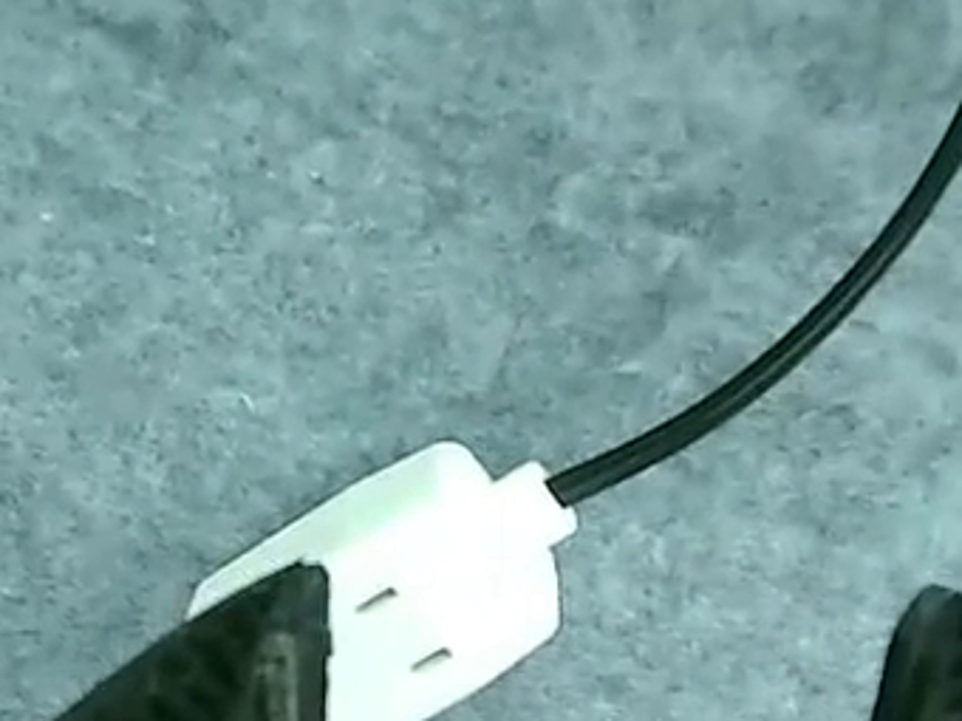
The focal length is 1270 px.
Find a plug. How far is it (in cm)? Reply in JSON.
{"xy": [434, 549], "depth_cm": 16.8}
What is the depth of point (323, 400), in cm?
18.3
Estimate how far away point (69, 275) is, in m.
0.18
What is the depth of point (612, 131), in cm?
17.0
